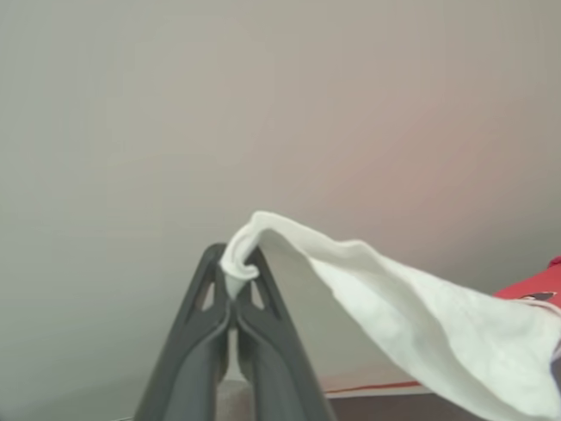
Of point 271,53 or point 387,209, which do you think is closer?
point 271,53

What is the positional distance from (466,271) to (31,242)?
445 mm

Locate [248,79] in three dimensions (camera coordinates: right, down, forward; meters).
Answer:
(-0.025, -0.098, 0.319)

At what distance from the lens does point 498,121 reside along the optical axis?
1.320ft

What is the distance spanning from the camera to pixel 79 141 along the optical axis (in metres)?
0.304

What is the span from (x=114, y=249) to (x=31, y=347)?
5.92 inches

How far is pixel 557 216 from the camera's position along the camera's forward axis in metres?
0.485

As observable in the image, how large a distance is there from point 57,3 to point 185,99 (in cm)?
10.5

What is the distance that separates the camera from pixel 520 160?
0.432m

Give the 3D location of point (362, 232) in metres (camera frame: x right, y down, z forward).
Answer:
(0.078, 0.021, 0.423)

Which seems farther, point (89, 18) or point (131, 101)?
point (131, 101)

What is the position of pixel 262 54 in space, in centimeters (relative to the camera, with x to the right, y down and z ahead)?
(-1.4, -11.4, 31.3)

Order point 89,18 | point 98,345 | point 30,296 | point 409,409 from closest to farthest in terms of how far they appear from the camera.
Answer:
point 409,409 < point 89,18 < point 30,296 < point 98,345

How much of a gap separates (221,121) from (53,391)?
0.353 m

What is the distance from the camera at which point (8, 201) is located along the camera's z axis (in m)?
0.309

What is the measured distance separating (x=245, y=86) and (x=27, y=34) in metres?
0.156

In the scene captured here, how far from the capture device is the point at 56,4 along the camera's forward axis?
0.257 meters

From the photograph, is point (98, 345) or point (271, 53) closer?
point (271, 53)

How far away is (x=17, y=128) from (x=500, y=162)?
16.58 inches

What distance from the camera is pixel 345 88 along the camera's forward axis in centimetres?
34.4

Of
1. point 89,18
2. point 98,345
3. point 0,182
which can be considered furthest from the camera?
point 98,345

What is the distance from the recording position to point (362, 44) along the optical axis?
331 mm

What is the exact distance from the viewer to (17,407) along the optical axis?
1.390 feet
